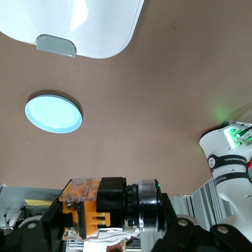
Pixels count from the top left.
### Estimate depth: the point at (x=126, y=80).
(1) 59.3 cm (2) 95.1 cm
1

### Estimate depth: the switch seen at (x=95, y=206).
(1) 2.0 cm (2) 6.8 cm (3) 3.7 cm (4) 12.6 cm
4

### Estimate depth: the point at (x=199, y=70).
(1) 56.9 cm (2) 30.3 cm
1

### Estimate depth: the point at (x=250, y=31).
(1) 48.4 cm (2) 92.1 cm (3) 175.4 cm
1

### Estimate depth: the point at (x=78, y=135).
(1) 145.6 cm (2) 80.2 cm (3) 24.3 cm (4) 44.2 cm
2

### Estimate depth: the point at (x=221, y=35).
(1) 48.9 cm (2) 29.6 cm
1

